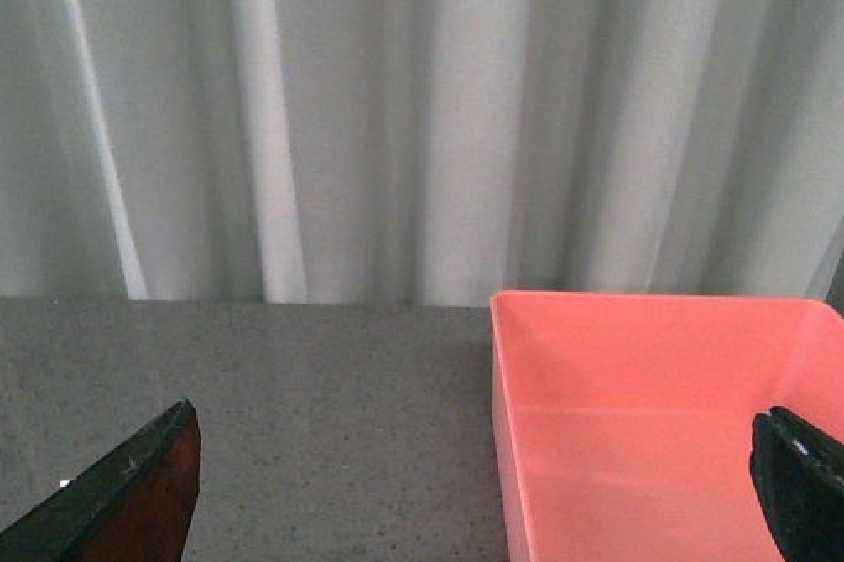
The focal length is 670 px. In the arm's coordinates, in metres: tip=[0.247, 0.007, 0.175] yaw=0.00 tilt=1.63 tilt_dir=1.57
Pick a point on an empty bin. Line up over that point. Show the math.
Empty bin: pixel (661, 468)
Spot straight below the gripper: below the image
Gap right in the image ≈ 0.169 m
Gap up in the image ≈ 0.284 m
Image right, in the arm's axes = (cos(yaw), sin(yaw)) = (cos(0.00), sin(0.00)) = (1.000, 0.000)
Image up, in the arm's axes = (-sin(yaw), cos(yaw)) = (0.000, 1.000)
Move = gap right × image right + gap up × image up = 0.169 × (1.000, 0.000) + 0.284 × (0.000, 1.000) = (0.169, 0.284) m
New position = tip + move = (0.247, 0.007) + (0.169, 0.284) = (0.416, 0.291) m
Length of the move = √(0.169² + 0.284²) = 0.330 m
Lined up before the move (within 0.02 m)? 0.330 ≥ 0.02, so no
